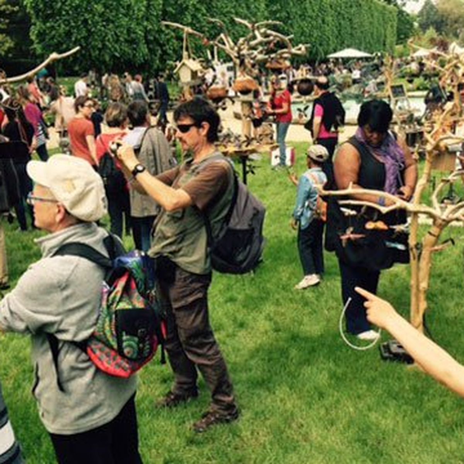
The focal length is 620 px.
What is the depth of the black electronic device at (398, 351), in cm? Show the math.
Edge pixels: (379, 353), (413, 359)
True size ≈ 26.2 cm
Apparent size = √((413 − 379)² + (359 − 353)²) = 35 px
Distance = focal length × true size / apparent size = 620 × 26.2 / 35 = 464.1 cm
